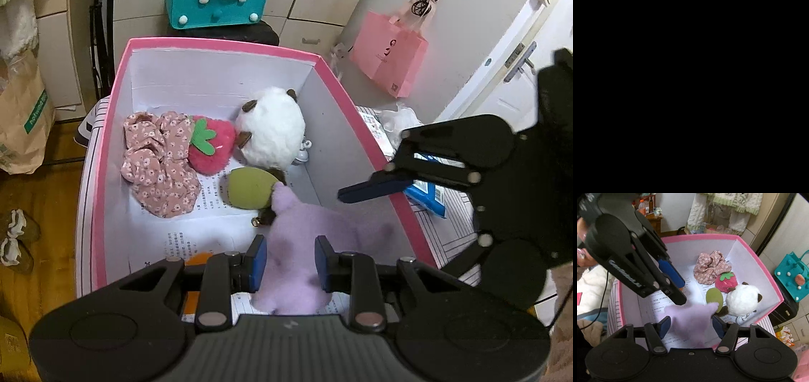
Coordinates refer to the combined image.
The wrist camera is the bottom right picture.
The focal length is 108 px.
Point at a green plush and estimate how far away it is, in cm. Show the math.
Pixel: (714, 298)
Endpoints: (707, 291), (722, 306)
Size in the image = √((722 − 707)² + (306 − 291)²) = 21 px
Physical size ≈ 4.9 cm
Depth = focal length × physical size ÷ size in the image = 108 × 4.9 ÷ 21 = 25.2 cm
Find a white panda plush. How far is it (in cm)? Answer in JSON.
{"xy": [742, 300], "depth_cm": 21.0}
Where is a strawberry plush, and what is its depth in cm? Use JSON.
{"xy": [726, 281], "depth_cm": 25.6}
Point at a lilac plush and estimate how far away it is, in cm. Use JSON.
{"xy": [691, 321], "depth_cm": 18.9}
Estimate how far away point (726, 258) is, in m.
0.32
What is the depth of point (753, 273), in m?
0.23
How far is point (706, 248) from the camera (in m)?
0.26
